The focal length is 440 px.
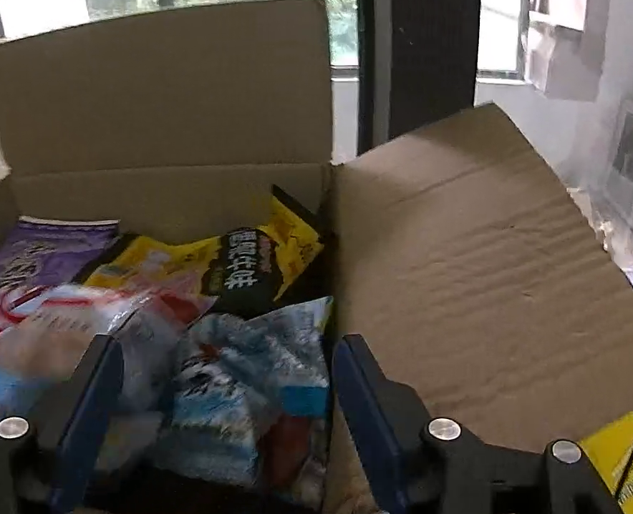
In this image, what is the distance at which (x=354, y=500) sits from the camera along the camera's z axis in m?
0.123

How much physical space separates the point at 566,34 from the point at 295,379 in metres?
1.955

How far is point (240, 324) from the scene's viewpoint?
0.672ft

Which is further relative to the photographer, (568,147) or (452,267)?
(568,147)

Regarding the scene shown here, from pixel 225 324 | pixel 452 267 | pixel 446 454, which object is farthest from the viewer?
pixel 225 324

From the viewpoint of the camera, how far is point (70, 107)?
269 millimetres

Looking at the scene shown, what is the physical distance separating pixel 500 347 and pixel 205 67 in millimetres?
236

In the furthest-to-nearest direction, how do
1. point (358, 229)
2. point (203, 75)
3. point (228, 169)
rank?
1. point (228, 169)
2. point (203, 75)
3. point (358, 229)

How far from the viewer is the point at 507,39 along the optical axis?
5.483 ft

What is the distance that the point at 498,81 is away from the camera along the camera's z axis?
5.542 feet

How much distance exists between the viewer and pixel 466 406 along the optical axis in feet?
0.431

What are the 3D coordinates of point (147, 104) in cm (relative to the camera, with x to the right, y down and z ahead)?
(-11.3, -10.4, 27.2)

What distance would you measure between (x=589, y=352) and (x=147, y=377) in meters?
0.157

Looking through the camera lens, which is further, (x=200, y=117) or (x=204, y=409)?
(x=200, y=117)

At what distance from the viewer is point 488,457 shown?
7.6 centimetres

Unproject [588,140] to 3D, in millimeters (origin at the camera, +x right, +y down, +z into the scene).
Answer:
(1342, -513, 1781)

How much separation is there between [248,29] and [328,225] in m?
0.134

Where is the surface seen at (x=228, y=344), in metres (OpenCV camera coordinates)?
(-0.037, 0.038, 0.185)

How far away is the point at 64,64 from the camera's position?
0.828 ft

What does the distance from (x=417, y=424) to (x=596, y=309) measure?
91 millimetres

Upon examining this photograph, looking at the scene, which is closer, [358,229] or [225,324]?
[225,324]

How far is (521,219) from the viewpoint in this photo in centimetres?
17.8

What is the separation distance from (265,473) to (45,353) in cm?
10.4
